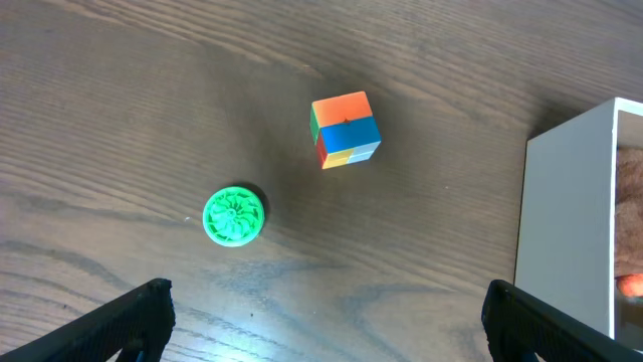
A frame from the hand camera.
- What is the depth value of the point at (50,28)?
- around 32.7 centimetres
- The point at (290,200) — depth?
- around 31.0 centimetres
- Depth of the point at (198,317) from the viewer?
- around 27.9 centimetres
